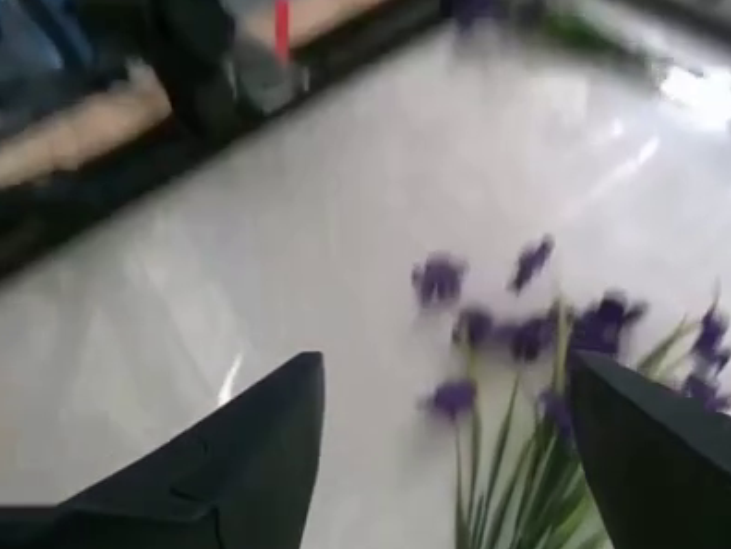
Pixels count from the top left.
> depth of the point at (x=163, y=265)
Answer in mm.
It's roughly 469 millimeters from the lens.
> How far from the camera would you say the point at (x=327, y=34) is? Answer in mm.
Looks like 596 millimeters.
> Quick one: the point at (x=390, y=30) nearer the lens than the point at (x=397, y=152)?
No
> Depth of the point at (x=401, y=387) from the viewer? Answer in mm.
Close to 358 millimeters.
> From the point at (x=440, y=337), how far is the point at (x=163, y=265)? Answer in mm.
Approximately 227 millimeters.
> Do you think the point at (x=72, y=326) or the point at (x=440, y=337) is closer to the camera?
That's the point at (x=440, y=337).
